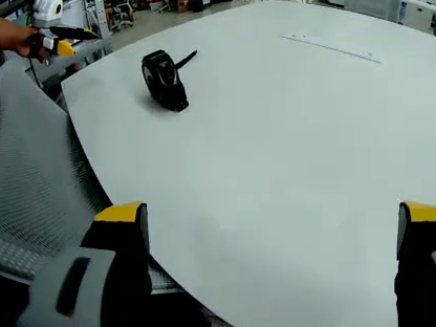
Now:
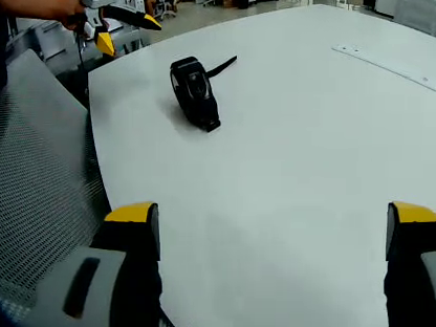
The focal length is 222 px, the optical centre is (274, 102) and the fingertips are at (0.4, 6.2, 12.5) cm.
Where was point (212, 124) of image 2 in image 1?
[182, 105]
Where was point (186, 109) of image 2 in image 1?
[157, 96]
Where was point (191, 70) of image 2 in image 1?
[161, 60]
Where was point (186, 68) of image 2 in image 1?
[156, 59]
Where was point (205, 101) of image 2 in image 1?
[175, 86]
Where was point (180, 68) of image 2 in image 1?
[152, 59]
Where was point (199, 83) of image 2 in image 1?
[169, 70]
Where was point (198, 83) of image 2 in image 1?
[168, 70]
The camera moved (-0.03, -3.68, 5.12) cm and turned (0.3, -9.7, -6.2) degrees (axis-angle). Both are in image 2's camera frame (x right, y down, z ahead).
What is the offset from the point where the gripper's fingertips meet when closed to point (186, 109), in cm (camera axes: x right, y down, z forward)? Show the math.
Match in image 1: (157, 96)
Lens distortion: too large to triangulate
Depth by eye ≈ 31.8 cm
Right of the camera ≈ -13.4 cm
Down from the camera ≈ 1.1 cm
Offset = (right, down, depth) - fingertips = (-13.4, 1.1, 31.8) - (0.4, 6.2, 12.5) = (-13.8, -5.1, 19.3) cm
Would closing now pinch that exact spot? no
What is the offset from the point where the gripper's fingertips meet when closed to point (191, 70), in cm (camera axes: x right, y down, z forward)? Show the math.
Match in image 1: (161, 60)
Lens distortion: too large to triangulate
Depth by eye ≈ 29.3 cm
Right of the camera ≈ -11.6 cm
Down from the camera ≈ -4.4 cm
Offset = (right, down, depth) - fingertips = (-11.6, -4.4, 29.3) - (0.4, 6.2, 12.5) = (-12.0, -10.6, 16.8) cm
Would closing now pinch that exact spot? no
